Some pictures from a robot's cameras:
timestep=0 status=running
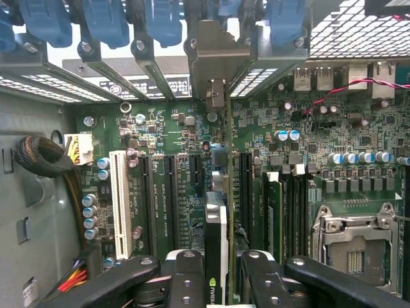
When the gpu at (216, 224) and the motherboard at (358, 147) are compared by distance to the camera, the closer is the gpu.
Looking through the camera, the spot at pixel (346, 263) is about 21.6 centimetres away.
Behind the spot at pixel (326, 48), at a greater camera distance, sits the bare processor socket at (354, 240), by 6.5 centimetres.
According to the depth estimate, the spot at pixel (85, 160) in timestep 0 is 19.0 centimetres from the camera.
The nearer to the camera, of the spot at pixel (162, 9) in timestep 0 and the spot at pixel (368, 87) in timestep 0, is the spot at pixel (162, 9) in timestep 0.
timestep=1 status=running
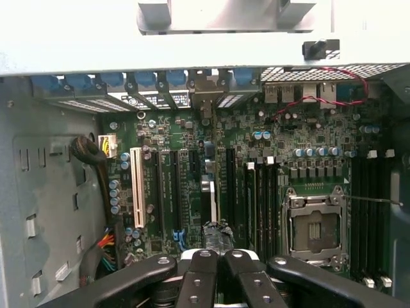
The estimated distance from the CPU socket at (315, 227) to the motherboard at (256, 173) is 9.4 centimetres.
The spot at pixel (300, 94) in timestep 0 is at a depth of 19.9 centimetres.
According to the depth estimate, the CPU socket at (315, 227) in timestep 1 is 28.8 centimetres from the camera.
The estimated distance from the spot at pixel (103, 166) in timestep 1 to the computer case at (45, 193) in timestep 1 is 9.2 centimetres.
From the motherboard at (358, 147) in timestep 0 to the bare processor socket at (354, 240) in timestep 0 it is 8.0 centimetres.
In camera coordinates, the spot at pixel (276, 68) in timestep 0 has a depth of 11.1 centimetres.
